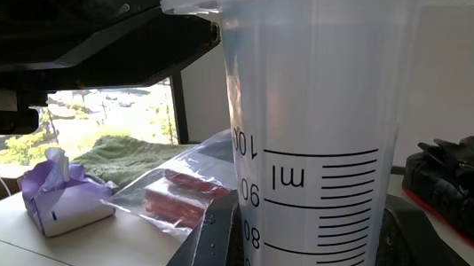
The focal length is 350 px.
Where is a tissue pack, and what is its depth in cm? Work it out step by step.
Location: (59, 201)
Edge pixels: (52, 147), (82, 226)
Apparent size = sqrt((82 - 52)**2 + (226 - 147)**2) = 85 px
True size ~ 11.6 cm
Depth = focal length * true size / apparent size = 350 * 11.6 / 85 = 47.8 cm
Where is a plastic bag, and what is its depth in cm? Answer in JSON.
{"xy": [176, 195], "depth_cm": 44.9}
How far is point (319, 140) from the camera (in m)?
0.06
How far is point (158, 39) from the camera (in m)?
0.08
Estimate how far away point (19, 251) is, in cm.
42.9
